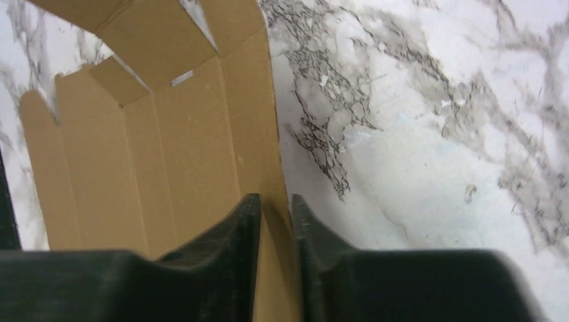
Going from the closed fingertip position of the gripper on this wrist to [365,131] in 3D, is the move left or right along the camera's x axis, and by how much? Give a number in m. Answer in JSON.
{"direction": "right", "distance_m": 0.063}

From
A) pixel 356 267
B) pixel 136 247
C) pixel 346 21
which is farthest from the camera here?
pixel 136 247

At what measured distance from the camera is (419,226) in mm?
197

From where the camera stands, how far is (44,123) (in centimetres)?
32.7

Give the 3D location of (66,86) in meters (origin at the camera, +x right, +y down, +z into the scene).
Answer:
(-0.240, -0.083, 0.314)

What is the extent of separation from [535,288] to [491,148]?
8.8cm

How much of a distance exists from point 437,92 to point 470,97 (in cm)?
2.0

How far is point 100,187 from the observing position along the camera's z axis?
28.7 centimetres

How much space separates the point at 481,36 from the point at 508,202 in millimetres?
108

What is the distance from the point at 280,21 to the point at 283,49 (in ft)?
0.079

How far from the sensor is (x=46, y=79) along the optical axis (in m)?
0.336

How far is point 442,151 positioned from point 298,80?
0.117 metres

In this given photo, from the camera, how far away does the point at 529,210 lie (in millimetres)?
176

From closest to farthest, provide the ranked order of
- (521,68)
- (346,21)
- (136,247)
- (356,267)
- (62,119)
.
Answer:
(356,267) → (521,68) → (346,21) → (136,247) → (62,119)

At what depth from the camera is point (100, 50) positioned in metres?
0.307

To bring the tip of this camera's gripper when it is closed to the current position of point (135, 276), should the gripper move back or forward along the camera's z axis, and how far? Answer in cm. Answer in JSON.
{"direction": "back", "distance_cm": 11.7}

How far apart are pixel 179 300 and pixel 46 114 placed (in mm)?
390

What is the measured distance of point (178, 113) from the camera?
9.07 inches

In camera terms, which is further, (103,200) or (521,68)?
(103,200)

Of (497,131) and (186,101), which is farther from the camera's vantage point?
(186,101)

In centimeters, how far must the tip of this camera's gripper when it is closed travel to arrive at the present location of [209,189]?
9.2

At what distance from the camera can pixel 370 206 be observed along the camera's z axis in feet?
0.684

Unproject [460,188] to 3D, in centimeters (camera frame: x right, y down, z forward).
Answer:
(11.4, 1.7, 19.0)

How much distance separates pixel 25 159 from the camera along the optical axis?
344 mm

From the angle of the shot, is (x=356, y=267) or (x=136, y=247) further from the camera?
(x=136, y=247)

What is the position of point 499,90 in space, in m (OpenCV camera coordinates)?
(0.136, -0.046, 0.184)

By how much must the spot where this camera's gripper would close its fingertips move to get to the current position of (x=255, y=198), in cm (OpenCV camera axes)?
(-0.9, -0.3, -1.9)
